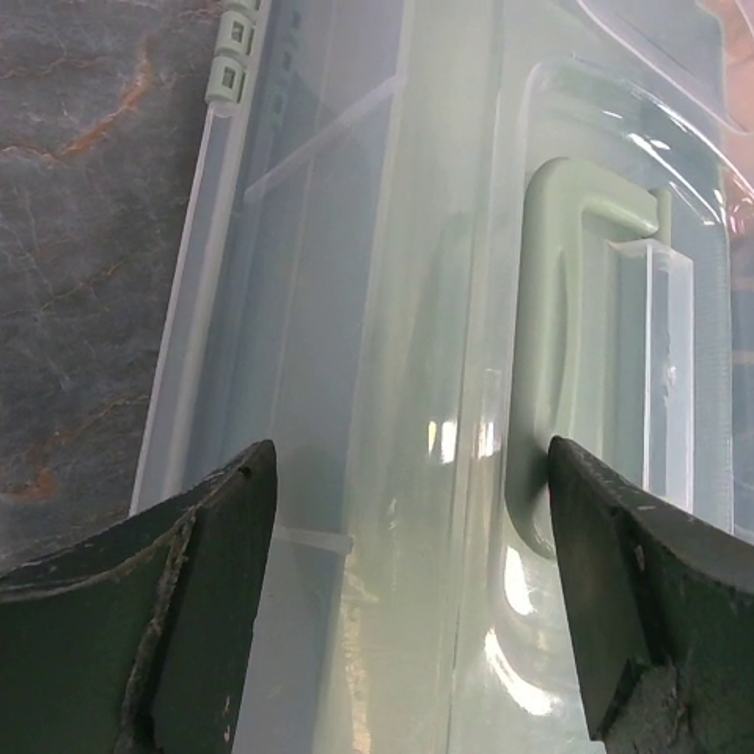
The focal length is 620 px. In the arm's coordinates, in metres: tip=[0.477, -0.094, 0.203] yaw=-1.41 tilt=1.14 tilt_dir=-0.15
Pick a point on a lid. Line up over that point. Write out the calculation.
Lid: pixel (409, 459)
Spot straight below the gripper: (412, 459)
Offset right in the image ~ -0.010 m
Offset up in the image ~ 0.000 m
Image right, in the arm's axes = (cos(yaw), sin(yaw)) = (cos(-1.41), sin(-1.41)) = (0.160, -0.987)
Image up, in the arm's axes = (-sin(yaw), cos(yaw)) = (0.987, 0.160)
Move = offset right * image right + offset up * image up = -0.010 * (0.160, -0.987) + 0.000 * (0.987, 0.160) = (-0.002, 0.010) m
New position = tip + move = (0.477, -0.094) + (-0.002, 0.010) = (0.475, -0.084) m
Distance to move = sqrt((-0.002)**2 + 0.010**2) = 0.010 m
Lined up already (within 0.02 m)? 0.010 < 0.02, so yes
